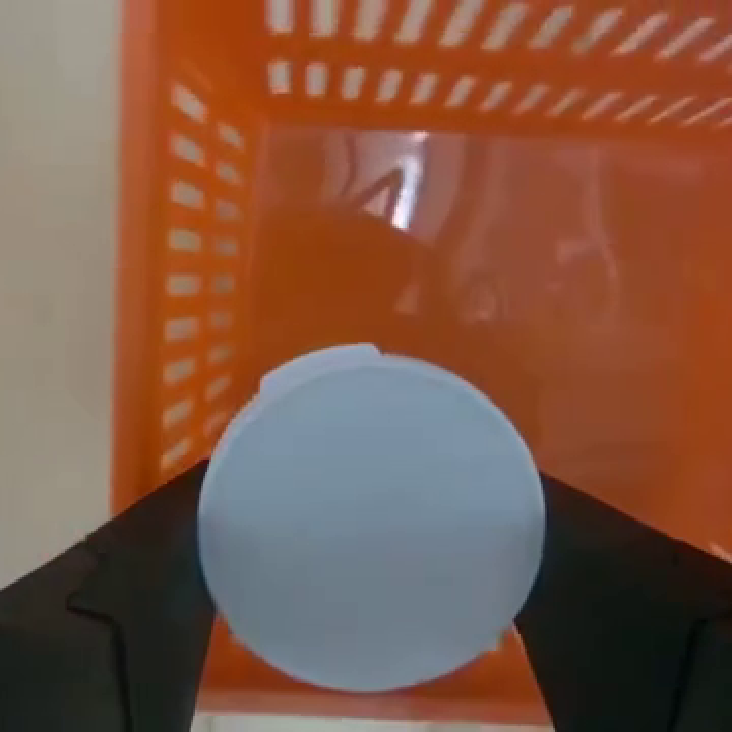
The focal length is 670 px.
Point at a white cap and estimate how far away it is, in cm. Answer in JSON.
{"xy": [371, 509], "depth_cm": 8.4}
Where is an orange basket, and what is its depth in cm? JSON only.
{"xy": [584, 196], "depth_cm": 14.2}
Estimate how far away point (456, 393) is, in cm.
8.3
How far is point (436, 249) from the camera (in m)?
0.143
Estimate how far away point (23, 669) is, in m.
0.043
